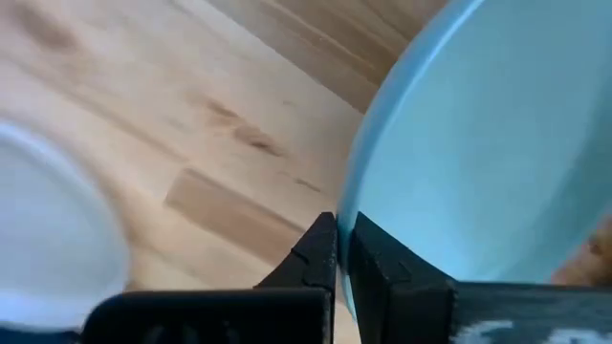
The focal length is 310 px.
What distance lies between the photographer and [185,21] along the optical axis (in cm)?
16.2

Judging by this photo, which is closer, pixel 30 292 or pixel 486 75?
pixel 486 75

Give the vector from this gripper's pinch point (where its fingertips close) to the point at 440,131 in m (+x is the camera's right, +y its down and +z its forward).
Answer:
(0.041, -0.035, 0.014)

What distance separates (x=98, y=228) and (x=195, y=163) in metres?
0.099

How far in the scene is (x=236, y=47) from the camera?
16.6cm

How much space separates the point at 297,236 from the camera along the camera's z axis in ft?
0.725

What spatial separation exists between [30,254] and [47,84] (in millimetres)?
148

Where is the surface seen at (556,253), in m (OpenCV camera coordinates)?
(0.140, 0.046, 0.175)

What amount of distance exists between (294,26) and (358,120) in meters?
0.062

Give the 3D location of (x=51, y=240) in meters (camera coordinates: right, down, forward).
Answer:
(-0.200, 0.052, 0.235)

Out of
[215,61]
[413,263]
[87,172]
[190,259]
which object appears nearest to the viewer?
[413,263]

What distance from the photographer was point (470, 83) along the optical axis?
4.64 inches

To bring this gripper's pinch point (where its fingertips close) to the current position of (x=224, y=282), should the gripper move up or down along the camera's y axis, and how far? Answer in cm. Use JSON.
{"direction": "down", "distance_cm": 6.9}

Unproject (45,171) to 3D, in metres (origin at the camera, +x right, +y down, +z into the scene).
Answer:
(-0.180, -0.001, 0.206)

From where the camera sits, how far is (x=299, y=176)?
0.199 meters

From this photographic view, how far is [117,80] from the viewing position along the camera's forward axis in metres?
0.178

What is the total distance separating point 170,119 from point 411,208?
0.484 feet

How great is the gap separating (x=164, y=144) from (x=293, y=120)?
0.275 feet

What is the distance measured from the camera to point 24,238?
0.774 feet

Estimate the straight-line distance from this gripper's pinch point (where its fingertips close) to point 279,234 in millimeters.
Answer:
120

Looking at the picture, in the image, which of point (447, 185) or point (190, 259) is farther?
point (190, 259)

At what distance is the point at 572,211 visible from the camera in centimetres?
17.1

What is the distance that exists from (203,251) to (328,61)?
0.165m

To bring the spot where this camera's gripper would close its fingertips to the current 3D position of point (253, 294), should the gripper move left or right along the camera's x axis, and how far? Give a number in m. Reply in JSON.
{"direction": "left", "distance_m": 0.017}

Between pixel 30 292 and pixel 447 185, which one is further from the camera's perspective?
pixel 30 292

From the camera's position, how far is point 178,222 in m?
0.222

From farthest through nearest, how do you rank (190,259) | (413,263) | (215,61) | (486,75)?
(190,259)
(215,61)
(486,75)
(413,263)
